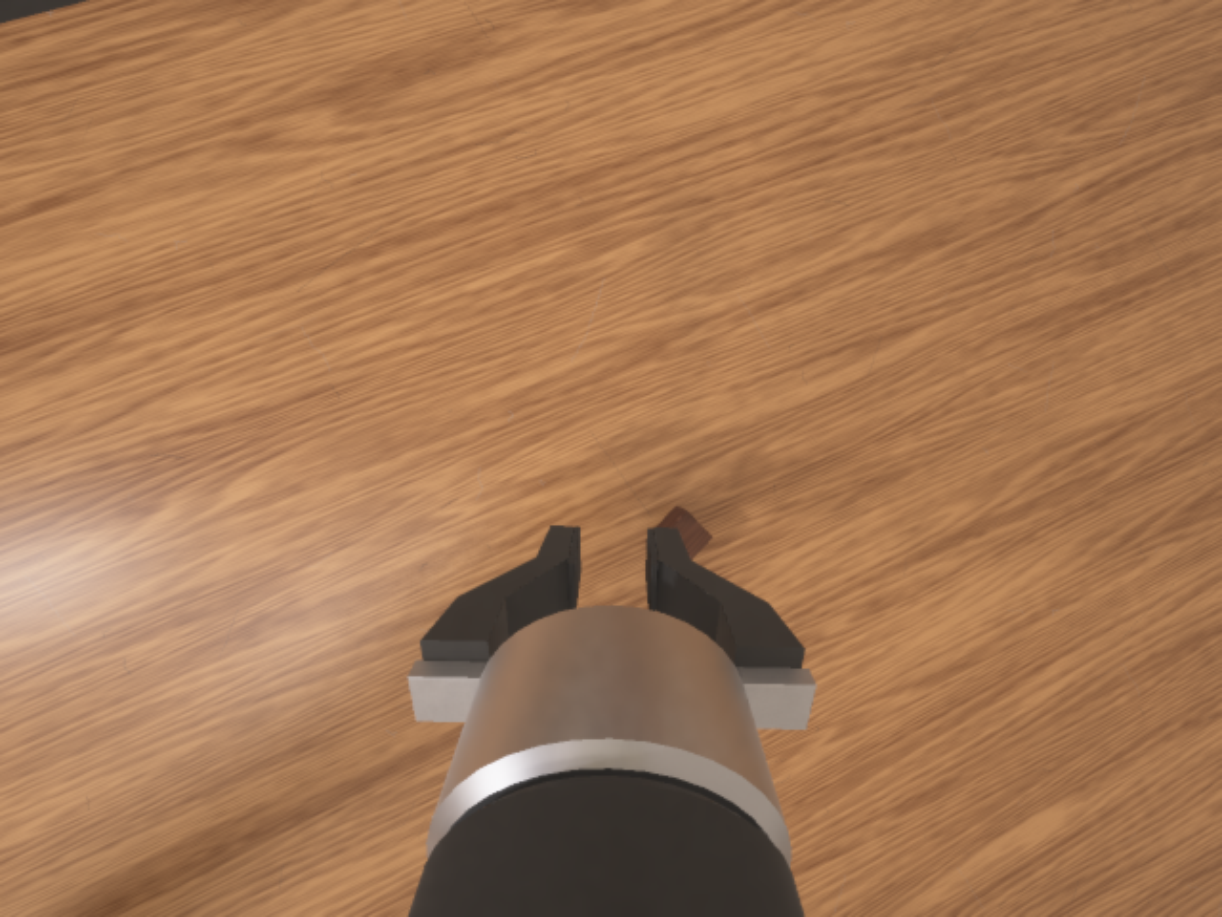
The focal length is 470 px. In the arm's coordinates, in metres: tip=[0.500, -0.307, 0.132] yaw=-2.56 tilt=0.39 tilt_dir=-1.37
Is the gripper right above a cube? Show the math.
Cube: pixel (688, 530)
Spot straight below the gripper: (594, 522)
Error right in the picture ≈ 0.044 m
Error up in the picture ≈ 0.000 m
Picture right, in the arm's axes = (cos(yaw), sin(yaw)) = (cos(-2.56), sin(-2.56)) = (-0.836, -0.549)
Picture up, in the arm's axes = (-sin(yaw), cos(yaw)) = (0.549, -0.836)
Move = error right * picture right + error up * picture up = 0.044 * (-0.836, -0.549) + 0.000 * (0.549, -0.836) = (-0.037, -0.024) m
New position = tip + move = (0.500, -0.307) + (-0.037, -0.024) = (0.463, -0.331) m
Length of the move = sqrt((-0.037)^2 + (-0.024)^2) = 0.044 m
Lined up (within 0.02 m)? 0.044 >= 0.02, so no
